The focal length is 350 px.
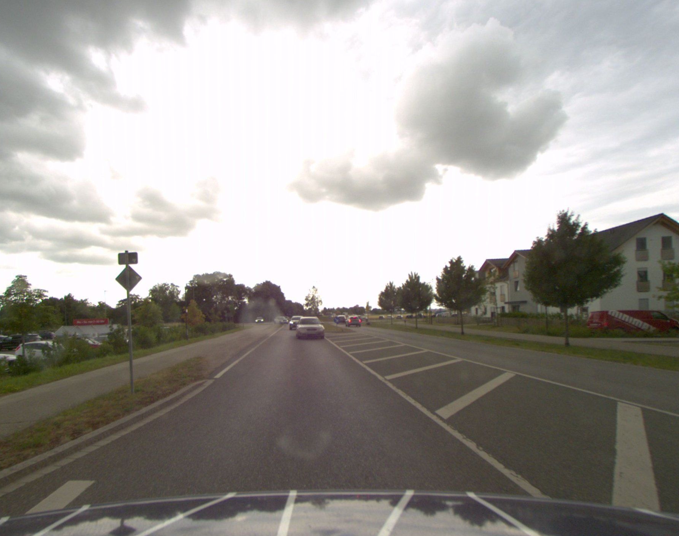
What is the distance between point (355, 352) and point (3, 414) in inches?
457

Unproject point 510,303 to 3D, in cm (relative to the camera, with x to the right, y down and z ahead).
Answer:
(2184, 496, 4828)

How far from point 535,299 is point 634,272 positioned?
928 inches

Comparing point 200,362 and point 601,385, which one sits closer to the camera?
point 601,385

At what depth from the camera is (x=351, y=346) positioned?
17.1 metres

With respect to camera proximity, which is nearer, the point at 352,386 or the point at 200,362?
the point at 352,386

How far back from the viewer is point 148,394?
6.69 meters

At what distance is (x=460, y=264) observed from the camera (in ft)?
102

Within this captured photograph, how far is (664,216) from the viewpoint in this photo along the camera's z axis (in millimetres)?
36612

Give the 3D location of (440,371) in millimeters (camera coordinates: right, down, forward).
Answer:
(2789, 2953, 9910)

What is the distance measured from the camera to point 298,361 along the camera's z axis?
38.1 feet

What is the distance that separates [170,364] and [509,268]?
50.7 metres

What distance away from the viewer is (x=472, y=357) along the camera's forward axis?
13.0 m

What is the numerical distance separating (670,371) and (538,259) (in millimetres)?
9454

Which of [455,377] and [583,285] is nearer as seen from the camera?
[455,377]

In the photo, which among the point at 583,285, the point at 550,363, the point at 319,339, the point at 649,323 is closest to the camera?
the point at 550,363

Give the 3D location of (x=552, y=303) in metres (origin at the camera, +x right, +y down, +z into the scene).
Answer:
(10.66, 1.96, 19.20)

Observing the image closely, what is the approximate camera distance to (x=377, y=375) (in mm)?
9120

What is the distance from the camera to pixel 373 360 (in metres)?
12.2

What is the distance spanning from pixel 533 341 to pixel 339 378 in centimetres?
2132

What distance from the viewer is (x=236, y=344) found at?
64.7 feet

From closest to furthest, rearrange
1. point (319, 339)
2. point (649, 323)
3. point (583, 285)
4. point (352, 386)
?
point (352, 386) < point (583, 285) < point (319, 339) < point (649, 323)

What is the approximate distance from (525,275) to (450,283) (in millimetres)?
10505
